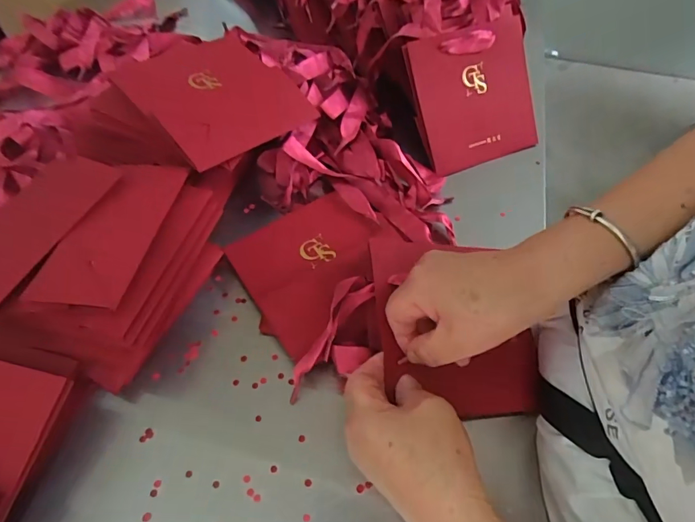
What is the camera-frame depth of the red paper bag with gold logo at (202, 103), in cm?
41.3
